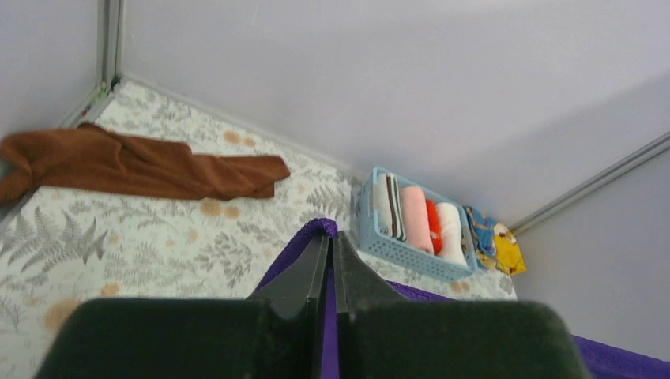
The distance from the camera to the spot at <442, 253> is 81.7 centimeters.
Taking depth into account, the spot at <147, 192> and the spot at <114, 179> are 5.2 centimeters apart.
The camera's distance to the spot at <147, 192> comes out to 58.1 centimeters.
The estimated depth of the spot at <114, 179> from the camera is 55.9 centimeters.
